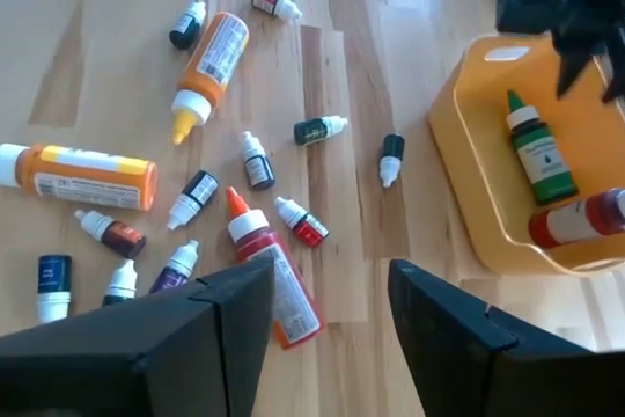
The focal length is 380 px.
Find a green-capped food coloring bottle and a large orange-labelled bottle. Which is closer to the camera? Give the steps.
Green-capped food coloring bottle: at (536, 147), depth: about 36.2 cm
Large orange-labelled bottle: at (70, 175), depth: about 24.0 cm
Comparison: 24.0 < 36.2
Closer: large orange-labelled bottle
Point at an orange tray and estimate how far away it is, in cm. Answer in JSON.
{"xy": [468, 174], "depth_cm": 32.7}
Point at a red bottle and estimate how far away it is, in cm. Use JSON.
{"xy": [594, 217], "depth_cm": 30.4}
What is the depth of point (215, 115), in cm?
31.5
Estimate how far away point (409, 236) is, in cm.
32.8
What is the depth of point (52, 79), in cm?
28.9
